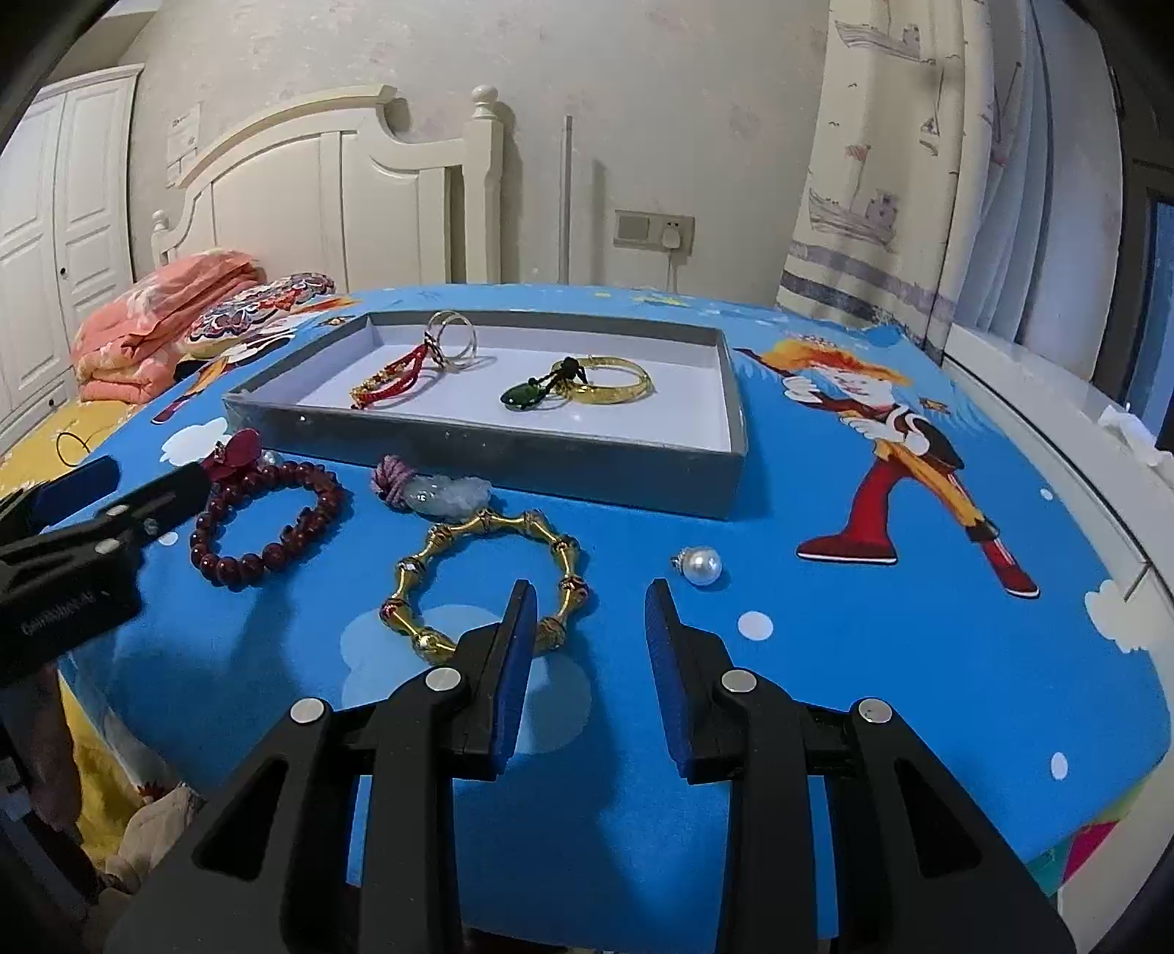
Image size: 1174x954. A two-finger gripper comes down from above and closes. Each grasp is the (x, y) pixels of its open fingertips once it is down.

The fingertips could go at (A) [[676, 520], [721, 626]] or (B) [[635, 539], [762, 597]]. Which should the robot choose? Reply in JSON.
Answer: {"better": "B", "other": "blocked"}

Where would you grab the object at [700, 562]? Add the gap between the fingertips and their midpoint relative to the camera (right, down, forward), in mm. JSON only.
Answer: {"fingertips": [[652, 553], [737, 593]], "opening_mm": 35, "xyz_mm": [37, 31, 157]}

